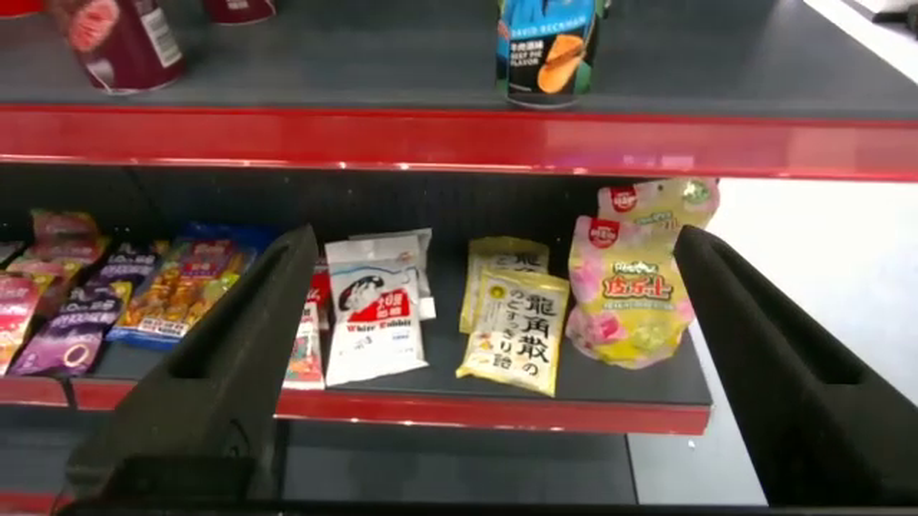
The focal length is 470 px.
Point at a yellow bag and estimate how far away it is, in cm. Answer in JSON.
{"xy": [514, 338], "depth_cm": 65.1}
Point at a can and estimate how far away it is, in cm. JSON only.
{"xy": [547, 27], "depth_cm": 28.2}
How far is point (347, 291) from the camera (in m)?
0.681
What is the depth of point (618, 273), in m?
0.576
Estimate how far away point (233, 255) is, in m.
0.751
